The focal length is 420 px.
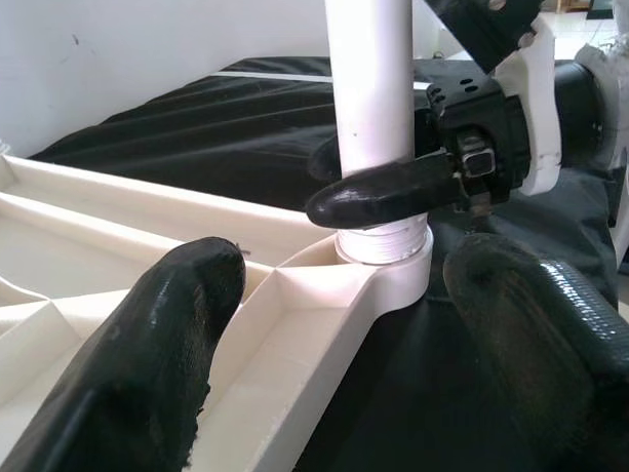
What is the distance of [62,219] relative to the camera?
318mm

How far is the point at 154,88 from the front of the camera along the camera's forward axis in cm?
63.6

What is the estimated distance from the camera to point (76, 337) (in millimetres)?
235

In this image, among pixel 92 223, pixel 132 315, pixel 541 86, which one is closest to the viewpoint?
pixel 132 315

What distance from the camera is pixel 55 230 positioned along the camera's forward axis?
1.071 ft

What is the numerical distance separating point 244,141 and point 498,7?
0.326 m

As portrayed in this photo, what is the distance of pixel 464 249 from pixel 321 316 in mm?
138

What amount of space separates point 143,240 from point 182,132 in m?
0.253

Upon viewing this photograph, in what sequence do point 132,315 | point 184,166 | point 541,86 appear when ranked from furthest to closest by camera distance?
point 184,166, point 541,86, point 132,315

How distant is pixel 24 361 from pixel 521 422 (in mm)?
243

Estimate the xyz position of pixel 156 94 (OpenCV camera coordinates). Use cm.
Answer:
(-24.5, -22.0, 64.2)

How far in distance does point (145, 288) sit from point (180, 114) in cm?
53.0

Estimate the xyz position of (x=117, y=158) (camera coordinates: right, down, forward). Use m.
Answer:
(-0.216, -0.085, 0.453)

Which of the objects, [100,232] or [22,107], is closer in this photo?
[100,232]

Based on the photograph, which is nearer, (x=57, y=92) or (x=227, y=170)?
(x=227, y=170)

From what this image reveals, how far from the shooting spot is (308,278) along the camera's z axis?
22.6cm

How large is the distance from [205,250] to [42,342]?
7.68 inches

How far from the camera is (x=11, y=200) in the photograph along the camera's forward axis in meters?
0.346

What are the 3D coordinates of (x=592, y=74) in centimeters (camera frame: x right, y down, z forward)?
(12.0, -7.0, 17.8)

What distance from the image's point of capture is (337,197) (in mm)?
195

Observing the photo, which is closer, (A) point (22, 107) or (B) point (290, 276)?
(B) point (290, 276)

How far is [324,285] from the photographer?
224 millimetres

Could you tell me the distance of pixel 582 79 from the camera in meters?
0.178
